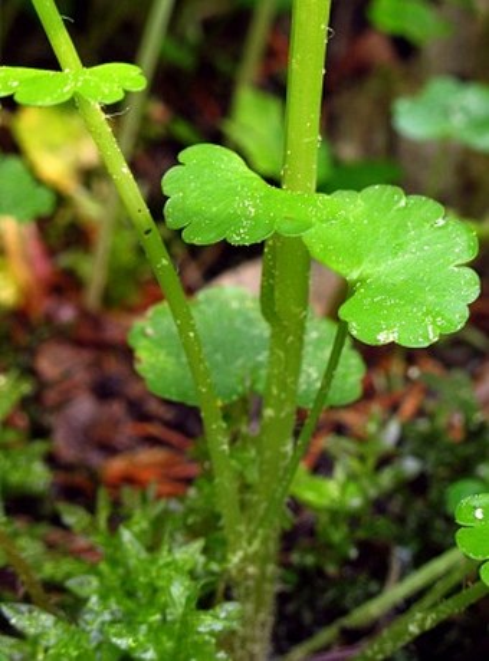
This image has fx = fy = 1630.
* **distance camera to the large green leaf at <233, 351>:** 9.5 inches
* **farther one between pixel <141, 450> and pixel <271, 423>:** pixel <141, 450>
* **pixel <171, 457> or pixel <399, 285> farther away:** pixel <171, 457>
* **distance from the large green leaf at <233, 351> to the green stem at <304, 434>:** 1.6 inches
